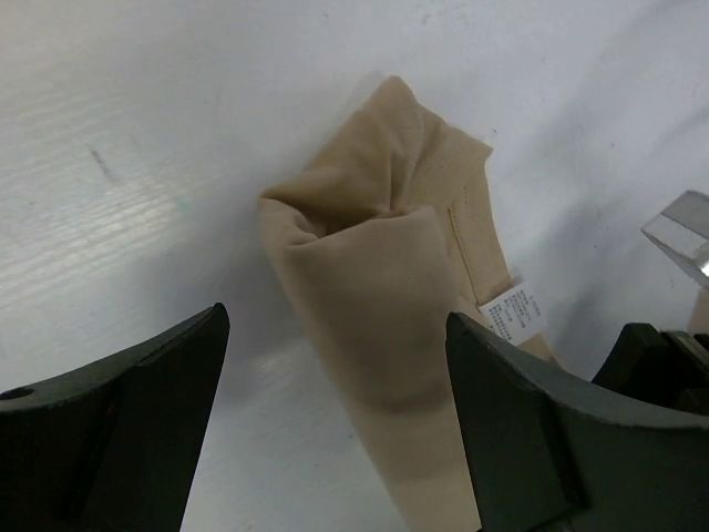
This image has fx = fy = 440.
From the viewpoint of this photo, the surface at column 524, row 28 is 9.0 inches away.
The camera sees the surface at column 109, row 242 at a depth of 7.0 inches.
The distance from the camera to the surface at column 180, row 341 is 4.3 inches.
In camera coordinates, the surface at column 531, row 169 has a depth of 9.4 inches.
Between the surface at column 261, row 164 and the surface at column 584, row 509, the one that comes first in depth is the surface at column 584, row 509.
